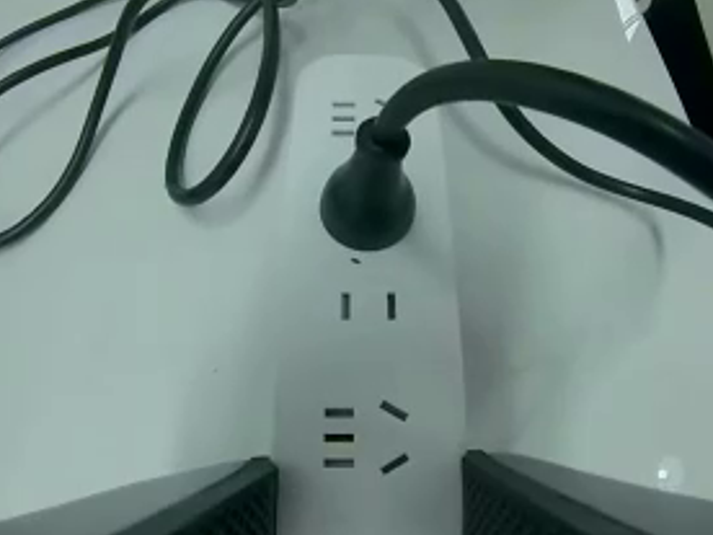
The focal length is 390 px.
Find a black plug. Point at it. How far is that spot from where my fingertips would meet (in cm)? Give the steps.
Where the fingertips would meet: at (394, 442), depth ≈ 11.0 cm
Black plug: at (368, 208), depth ≈ 11.6 cm
Ahead = object depth − fingertip depth = 11.6 − 11.0 = 0.6 cm
Right of the fingertips ≈ -0.8 cm
Down from the fingertips ≈ -7.0 cm
Total distance = √(ahead² + right² + down²) = √(0.6² + (-0.8)² + (-7.0)²) = 7.1 cm
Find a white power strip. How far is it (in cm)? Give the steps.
Pixel: (368, 409)
Edge pixels: (278, 377), (464, 384)
Apparent size = √((464 − 278)² + (384 − 377)²) = 186 px
Actual size ≈ 5.5 cm
Distance from the camera = focal length × actual size / apparent size = 390 × 5.5 / 186 = 11.5 cm
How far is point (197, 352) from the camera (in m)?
0.130
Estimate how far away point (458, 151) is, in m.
0.164
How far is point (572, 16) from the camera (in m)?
0.202
